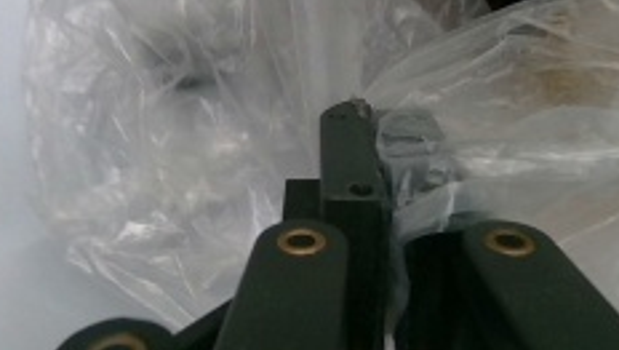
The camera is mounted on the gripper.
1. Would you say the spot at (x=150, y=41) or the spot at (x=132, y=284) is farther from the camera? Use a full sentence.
Ranking the spot at (x=150, y=41) and the spot at (x=132, y=284) by depth, the farther comes out as the spot at (x=150, y=41).
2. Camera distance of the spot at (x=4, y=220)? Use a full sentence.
Looking through the camera, the spot at (x=4, y=220) is about 150 mm away.
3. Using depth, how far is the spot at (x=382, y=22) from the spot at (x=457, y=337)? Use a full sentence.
The vector from the spot at (x=382, y=22) to the spot at (x=457, y=337) has a length of 92 mm.
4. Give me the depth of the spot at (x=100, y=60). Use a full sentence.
In this image, the depth of the spot at (x=100, y=60) is roughly 164 mm.
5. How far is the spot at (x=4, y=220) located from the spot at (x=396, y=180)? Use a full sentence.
The actual distance between the spot at (x=4, y=220) and the spot at (x=396, y=180) is close to 111 mm.
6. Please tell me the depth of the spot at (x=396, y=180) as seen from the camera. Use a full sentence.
From where the picture was taken, the spot at (x=396, y=180) is about 87 mm away.
